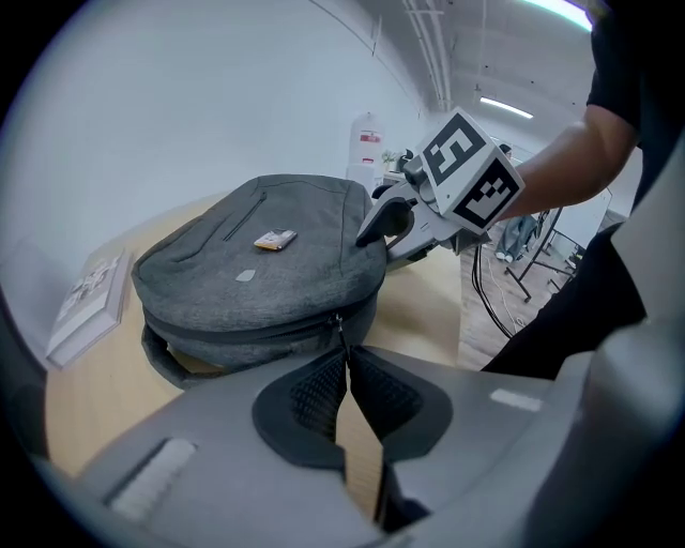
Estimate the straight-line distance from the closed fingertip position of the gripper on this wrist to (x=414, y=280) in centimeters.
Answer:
16.1

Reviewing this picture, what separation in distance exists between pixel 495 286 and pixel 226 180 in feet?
7.992

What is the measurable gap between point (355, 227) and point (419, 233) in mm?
138

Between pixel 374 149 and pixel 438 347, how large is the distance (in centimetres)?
156.6

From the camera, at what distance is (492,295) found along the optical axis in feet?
4.206

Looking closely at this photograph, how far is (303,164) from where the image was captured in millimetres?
964

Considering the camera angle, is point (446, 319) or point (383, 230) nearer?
point (446, 319)

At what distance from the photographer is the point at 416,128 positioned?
2311 millimetres

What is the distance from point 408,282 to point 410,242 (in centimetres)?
8.2

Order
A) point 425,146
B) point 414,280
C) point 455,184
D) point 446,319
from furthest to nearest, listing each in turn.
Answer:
point 414,280 → point 446,319 → point 425,146 → point 455,184

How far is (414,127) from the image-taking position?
7.288 feet

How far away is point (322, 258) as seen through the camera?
0.212 meters

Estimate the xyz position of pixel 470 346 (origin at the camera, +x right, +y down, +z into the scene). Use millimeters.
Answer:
(921, 548, 947)

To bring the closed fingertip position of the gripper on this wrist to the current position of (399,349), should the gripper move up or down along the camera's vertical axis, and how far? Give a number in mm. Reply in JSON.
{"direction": "down", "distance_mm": 24}

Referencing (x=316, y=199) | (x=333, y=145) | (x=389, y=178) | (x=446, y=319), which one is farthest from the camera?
(x=389, y=178)

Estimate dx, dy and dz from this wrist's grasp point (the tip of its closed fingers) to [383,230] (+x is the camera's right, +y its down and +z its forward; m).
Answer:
(0.051, -0.115, 0.126)

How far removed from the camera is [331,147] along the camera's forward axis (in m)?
1.084

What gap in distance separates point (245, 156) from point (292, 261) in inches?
33.18

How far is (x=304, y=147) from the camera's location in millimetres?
898

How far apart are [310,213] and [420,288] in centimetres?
23.3

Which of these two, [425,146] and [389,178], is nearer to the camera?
[425,146]

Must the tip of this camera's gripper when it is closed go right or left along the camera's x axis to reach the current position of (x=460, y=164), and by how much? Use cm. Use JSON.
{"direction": "right", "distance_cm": 8.2}

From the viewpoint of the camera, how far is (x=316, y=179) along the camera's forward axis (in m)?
0.382

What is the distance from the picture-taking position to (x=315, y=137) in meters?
0.924

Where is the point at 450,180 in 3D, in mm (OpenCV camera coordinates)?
(85, -73, 106)

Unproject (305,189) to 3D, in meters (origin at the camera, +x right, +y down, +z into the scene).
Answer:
(-0.089, -0.187, 0.345)

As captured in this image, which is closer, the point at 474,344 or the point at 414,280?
the point at 414,280
